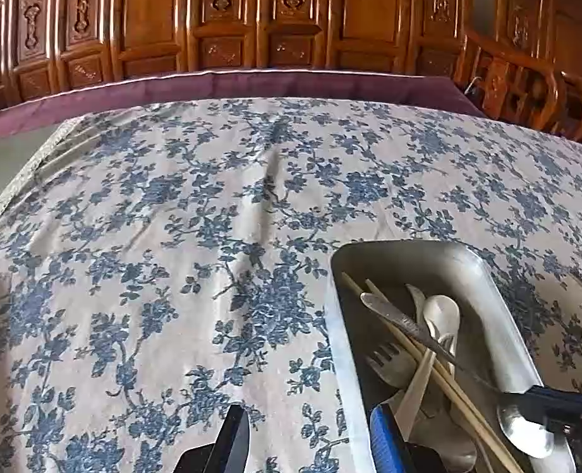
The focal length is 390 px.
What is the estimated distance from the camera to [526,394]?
171 mm

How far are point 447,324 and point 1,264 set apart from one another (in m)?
0.427

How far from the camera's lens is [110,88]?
1096mm

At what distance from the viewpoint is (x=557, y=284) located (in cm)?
33.7

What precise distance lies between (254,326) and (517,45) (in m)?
1.440

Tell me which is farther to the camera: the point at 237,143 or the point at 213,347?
the point at 237,143

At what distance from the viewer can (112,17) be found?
42.24 inches

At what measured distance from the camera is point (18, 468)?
185 mm

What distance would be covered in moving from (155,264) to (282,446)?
198mm

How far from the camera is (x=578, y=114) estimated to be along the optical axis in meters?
0.780

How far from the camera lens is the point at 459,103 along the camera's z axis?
1032mm

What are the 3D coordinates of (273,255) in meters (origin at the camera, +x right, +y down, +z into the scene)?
(-0.015, 0.017, 0.347)

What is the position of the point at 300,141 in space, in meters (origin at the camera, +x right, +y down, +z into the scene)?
(0.012, -0.131, 0.520)

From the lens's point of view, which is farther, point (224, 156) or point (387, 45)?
point (387, 45)

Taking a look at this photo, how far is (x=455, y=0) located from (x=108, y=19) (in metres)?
1.149

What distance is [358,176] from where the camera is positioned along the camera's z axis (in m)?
0.456

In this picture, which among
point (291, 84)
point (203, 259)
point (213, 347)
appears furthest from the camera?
point (291, 84)

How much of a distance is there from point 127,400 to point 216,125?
16.65 inches

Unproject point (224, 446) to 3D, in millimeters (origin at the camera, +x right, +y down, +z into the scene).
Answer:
(-19, 55, 91)

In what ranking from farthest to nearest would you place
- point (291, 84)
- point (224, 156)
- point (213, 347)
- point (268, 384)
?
point (291, 84) > point (224, 156) > point (213, 347) > point (268, 384)

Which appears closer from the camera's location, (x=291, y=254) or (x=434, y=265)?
(x=434, y=265)

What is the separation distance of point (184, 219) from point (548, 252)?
401 millimetres

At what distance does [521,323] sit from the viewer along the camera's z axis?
0.974 ft
